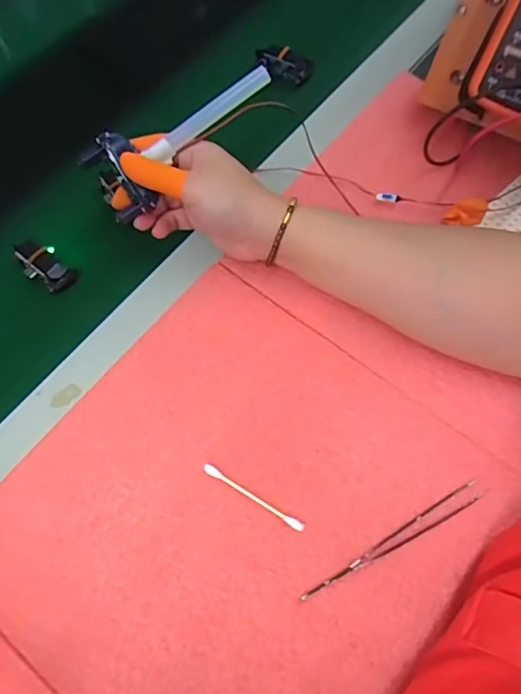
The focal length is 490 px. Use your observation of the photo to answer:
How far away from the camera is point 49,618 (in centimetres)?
28.9

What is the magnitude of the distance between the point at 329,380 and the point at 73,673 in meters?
0.23

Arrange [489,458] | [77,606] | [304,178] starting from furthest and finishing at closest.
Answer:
[304,178] > [489,458] > [77,606]

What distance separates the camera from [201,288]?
0.38 metres

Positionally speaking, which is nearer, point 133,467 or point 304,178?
point 133,467

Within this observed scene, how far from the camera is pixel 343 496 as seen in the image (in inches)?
12.48

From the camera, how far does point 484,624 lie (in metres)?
0.24

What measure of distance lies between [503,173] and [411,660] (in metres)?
0.38

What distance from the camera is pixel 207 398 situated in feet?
1.12

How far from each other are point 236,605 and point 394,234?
256 mm

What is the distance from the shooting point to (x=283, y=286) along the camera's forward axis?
14.67 inches

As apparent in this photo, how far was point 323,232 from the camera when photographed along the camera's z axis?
0.33m

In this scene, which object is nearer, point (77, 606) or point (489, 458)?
point (77, 606)

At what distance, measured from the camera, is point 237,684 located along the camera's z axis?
0.914ft

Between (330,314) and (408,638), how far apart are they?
213 mm

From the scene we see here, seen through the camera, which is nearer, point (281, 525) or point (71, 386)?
point (281, 525)

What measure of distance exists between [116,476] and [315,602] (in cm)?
14.7

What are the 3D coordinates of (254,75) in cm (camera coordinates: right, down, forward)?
(-0.4, -18.4, 33.3)

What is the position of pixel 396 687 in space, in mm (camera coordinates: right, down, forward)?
(77, 192, 277)

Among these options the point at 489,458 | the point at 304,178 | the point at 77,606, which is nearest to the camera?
the point at 77,606

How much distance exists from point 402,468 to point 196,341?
0.547ft

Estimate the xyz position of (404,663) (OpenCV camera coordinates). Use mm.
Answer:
(82, 181, 282)

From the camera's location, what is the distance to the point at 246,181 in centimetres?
34.0
